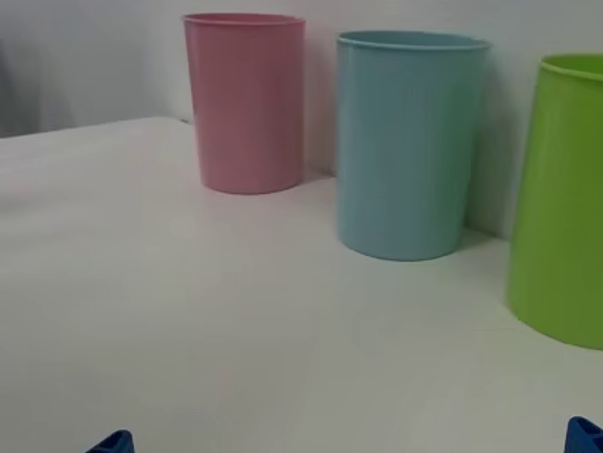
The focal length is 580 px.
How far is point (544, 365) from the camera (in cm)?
47.5
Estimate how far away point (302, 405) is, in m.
0.42
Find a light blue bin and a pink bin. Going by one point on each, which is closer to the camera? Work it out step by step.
Light blue bin: pixel (408, 124), depth: about 56.5 cm
Pink bin: pixel (246, 88), depth: about 73.3 cm
Compare the depths: 56.5 < 73.3
Answer: light blue bin
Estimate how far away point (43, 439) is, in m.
0.38
